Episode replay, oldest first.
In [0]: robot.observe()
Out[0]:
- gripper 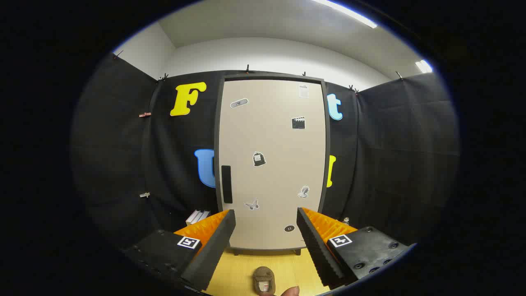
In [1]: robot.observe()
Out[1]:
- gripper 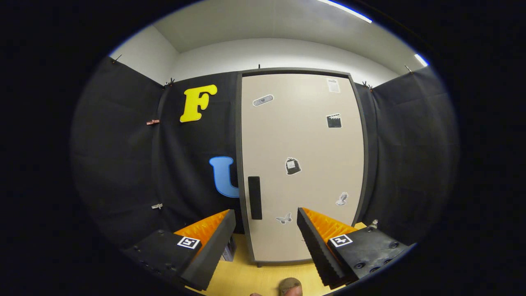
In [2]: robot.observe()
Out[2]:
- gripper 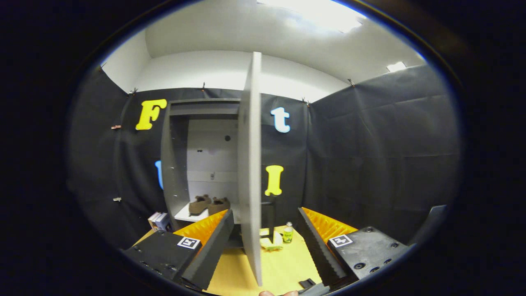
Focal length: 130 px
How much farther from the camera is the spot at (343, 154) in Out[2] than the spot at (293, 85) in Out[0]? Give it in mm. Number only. 454
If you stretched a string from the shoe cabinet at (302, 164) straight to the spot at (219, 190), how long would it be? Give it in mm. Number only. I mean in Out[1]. 617
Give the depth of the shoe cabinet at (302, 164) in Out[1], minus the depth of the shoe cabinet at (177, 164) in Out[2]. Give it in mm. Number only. -203
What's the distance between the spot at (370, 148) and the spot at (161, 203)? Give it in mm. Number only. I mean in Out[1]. 1730
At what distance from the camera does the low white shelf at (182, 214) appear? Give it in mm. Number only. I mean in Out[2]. 485
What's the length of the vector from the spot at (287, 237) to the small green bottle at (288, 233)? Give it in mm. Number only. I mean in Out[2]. 31
